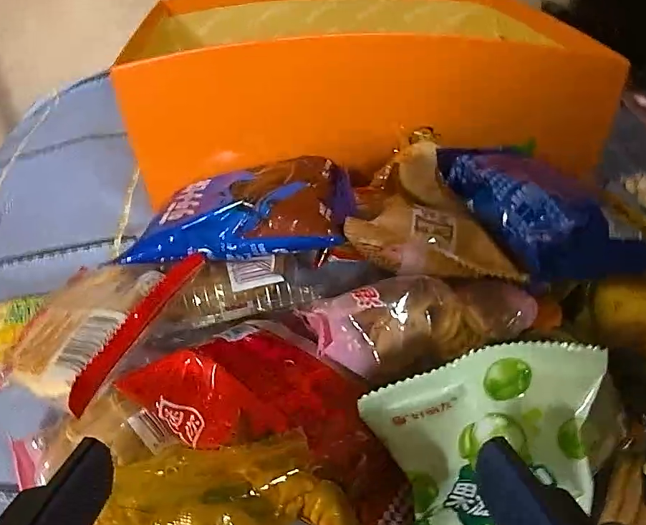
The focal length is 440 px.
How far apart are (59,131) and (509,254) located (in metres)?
0.437

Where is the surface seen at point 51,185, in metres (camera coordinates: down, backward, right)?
(-0.073, -0.322, -0.227)

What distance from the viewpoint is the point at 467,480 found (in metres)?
0.114

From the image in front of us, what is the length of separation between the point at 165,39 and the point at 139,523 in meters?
0.347

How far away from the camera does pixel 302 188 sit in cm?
18.9

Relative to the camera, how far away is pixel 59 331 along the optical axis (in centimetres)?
15.1

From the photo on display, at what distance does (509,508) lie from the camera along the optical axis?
3.19 inches

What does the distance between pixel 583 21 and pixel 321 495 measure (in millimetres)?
539

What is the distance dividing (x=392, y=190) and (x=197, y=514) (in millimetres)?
178

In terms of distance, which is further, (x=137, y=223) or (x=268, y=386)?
(x=137, y=223)

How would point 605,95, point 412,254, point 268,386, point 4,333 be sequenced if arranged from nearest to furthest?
point 268,386
point 412,254
point 4,333
point 605,95

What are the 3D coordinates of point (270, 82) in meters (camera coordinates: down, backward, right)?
(-0.094, -0.215, -0.026)

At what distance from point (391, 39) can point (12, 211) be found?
313mm

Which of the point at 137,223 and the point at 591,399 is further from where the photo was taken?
the point at 137,223

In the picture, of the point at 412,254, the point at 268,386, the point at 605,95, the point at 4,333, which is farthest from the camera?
the point at 605,95

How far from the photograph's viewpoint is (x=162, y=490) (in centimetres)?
11.0

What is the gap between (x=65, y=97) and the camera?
1.494 ft

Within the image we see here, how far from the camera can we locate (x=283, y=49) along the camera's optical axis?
0.667 feet

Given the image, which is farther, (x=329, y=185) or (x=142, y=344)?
(x=329, y=185)

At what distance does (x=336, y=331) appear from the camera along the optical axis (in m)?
0.150

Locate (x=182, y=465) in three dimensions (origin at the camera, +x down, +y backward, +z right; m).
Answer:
(0.060, -0.118, -0.042)

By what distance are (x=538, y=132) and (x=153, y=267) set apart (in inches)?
9.87

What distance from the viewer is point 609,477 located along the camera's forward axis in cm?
13.0
